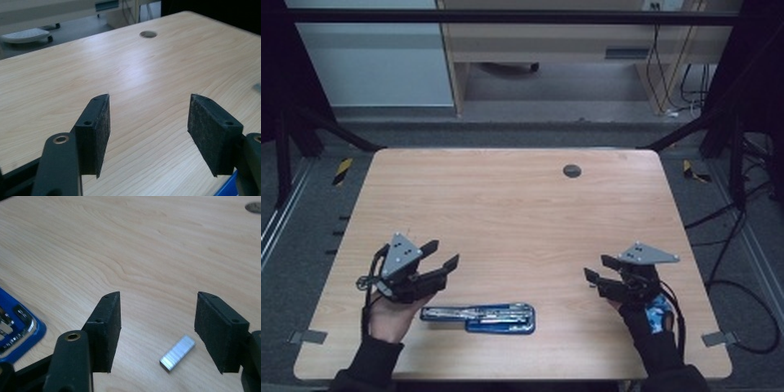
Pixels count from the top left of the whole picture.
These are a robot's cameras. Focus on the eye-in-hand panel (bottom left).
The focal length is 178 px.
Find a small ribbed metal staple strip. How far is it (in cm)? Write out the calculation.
Position in the image: (177, 353)
Edge pixels: (163, 367), (191, 339)
Apparent span = sqrt((191 - 163)**2 + (367 - 339)**2) = 40 px
Real span ~ 3.6 cm
Distance = focal length * real span / apparent span = 178 * 3.6 / 40 = 16.0 cm
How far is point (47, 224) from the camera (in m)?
0.352
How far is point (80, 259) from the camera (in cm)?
27.0
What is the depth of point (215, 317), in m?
0.080
